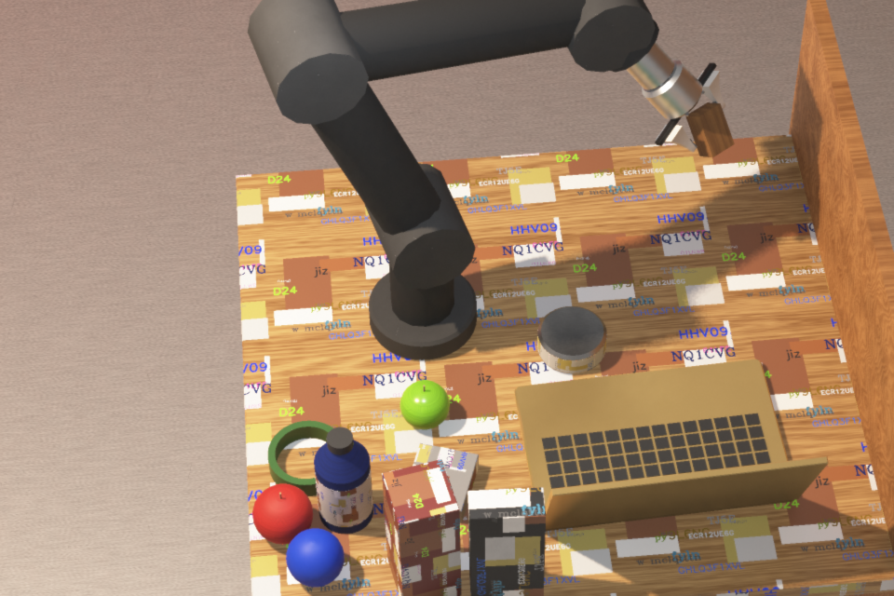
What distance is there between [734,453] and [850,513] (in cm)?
15.3

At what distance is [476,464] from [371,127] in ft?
1.45

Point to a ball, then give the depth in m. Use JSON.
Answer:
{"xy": [315, 558], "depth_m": 2.658}

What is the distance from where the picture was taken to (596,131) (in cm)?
404.9

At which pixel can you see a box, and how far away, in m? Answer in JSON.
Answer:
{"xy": [507, 542], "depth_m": 2.591}

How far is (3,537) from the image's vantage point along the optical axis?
11.618 feet

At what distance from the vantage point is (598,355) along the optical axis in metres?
2.88

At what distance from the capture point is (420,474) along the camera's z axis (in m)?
2.59

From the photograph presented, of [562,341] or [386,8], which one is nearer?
[386,8]

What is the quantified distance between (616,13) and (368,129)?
12.73 inches

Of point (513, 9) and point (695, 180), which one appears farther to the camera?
point (695, 180)

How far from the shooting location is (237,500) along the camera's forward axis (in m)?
3.58

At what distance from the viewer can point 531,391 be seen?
9.393 ft

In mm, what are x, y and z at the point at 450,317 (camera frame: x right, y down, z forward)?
(4, 24, 2909)

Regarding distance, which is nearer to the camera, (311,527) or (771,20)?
(311,527)

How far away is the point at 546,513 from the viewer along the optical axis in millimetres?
2651

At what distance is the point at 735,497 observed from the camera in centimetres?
270.4

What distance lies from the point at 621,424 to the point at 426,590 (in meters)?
0.34

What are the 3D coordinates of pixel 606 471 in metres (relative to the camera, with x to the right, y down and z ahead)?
(0.189, 0.205, 2.785)
